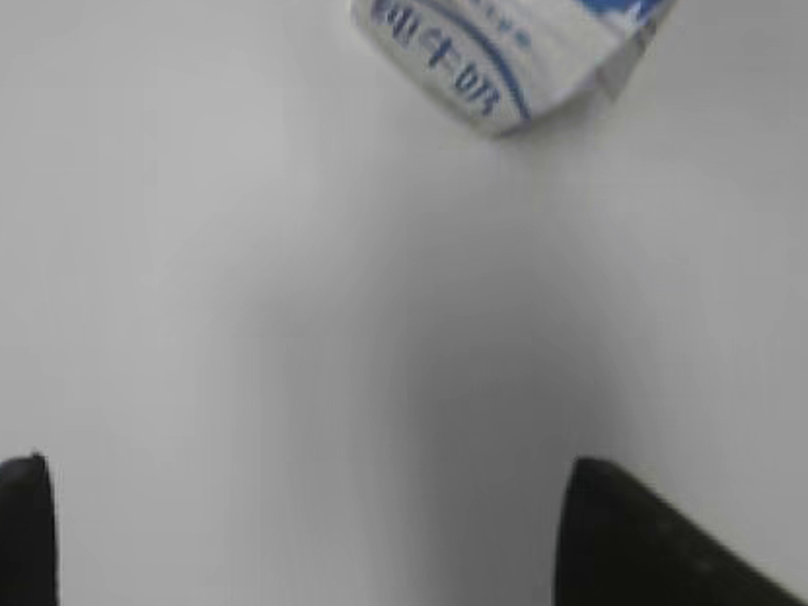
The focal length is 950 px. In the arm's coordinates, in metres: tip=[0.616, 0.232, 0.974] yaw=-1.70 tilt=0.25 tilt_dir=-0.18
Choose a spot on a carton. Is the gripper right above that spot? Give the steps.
Carton: pixel (507, 2)
Where the gripper would land: (288, 314)
Gap right in the image ≈ 0.045 m
Gap up in the image ≈ 0.083 m
Image right, in the arm's axes = (cos(yaw), sin(yaw)) = (cos(-1.70), sin(-1.70)) = (-0.129, -0.992)
Image up, in the arm's axes = (-sin(yaw), cos(yaw)) = (0.992, -0.129)
Move = gap right × image right + gap up × image up = 0.045 × (-0.129, -0.992) + 0.083 × (0.992, -0.129) = (0.077, -0.055) m
New position = tip + move = (0.616, 0.232) + (0.077, -0.055) = (0.693, 0.177) m
Distance to move = √(0.077² + (-0.055)²) = 0.095 m
Lined up (within 0.02 m)? 0.095 ≥ 0.02, so no
